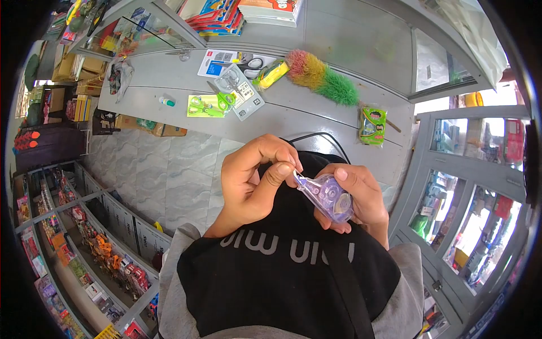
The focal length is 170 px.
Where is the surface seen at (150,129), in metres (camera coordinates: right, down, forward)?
(-0.909, -0.266, 1.031)

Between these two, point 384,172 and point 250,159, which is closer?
point 250,159

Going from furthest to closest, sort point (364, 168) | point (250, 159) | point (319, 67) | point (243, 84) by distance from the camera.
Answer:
point (243, 84)
point (319, 67)
point (364, 168)
point (250, 159)

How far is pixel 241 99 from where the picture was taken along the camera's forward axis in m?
0.49

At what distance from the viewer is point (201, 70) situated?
1.626 feet

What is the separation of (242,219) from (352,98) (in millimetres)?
425

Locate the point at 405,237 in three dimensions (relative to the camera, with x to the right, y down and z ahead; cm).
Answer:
(96.4, 52.8, 90.5)

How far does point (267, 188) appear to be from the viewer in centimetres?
15.2

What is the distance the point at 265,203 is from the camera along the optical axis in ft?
0.50

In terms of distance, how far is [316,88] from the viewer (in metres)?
0.44

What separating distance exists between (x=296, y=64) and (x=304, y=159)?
253 millimetres

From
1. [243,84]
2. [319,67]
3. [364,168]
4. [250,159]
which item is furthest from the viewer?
[243,84]

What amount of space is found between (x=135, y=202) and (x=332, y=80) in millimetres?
2457

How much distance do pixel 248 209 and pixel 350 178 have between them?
0.10 metres

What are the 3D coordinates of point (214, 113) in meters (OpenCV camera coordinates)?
(-0.183, -0.160, 0.504)

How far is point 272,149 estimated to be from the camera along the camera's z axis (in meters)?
0.14

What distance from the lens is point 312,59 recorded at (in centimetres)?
39.8

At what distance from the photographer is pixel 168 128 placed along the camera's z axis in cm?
113.6

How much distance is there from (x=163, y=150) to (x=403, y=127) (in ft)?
5.99

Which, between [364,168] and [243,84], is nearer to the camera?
[364,168]

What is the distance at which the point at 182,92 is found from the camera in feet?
1.70

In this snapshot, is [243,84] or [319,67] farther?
[243,84]

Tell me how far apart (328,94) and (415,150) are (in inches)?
48.12
